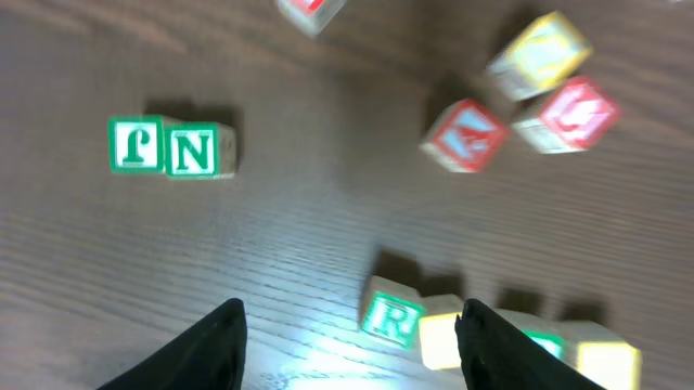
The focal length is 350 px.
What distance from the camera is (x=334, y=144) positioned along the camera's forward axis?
0.220 m

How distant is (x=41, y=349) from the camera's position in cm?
22.9

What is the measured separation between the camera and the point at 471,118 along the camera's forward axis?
0.189 m

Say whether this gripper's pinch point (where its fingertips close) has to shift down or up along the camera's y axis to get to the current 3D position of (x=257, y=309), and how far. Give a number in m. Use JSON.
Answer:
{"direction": "down", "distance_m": 0.040}

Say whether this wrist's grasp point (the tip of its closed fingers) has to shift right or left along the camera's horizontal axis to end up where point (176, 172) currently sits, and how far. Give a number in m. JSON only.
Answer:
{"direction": "left", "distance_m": 0.093}

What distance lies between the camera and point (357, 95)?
0.218 meters

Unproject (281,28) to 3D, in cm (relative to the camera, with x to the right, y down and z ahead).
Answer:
(-4.2, -10.2, 21.5)

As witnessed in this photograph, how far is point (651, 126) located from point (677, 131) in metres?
0.017

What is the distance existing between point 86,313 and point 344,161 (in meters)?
0.196

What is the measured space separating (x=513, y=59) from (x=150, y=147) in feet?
0.661

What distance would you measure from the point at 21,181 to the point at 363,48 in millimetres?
232

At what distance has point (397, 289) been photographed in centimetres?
21.0

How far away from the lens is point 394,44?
0.216m

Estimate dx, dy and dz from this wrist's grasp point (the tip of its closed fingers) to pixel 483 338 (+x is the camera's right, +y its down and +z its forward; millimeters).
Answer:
(31, -2, -17)

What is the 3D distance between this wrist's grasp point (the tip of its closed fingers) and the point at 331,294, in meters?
0.135

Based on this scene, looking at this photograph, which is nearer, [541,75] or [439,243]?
[541,75]

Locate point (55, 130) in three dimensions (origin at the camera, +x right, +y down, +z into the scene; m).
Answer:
(-0.185, -0.041, 0.219)

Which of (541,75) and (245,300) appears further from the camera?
(245,300)

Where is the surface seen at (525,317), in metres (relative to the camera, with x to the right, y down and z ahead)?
(0.111, 0.078, 0.221)

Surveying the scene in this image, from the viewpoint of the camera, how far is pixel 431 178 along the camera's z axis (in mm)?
222

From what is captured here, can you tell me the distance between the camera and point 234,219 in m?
0.224

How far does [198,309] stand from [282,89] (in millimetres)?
151

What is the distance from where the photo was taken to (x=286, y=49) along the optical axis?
21.6 cm

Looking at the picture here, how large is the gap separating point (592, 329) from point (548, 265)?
4.6cm

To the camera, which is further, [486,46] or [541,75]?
[486,46]
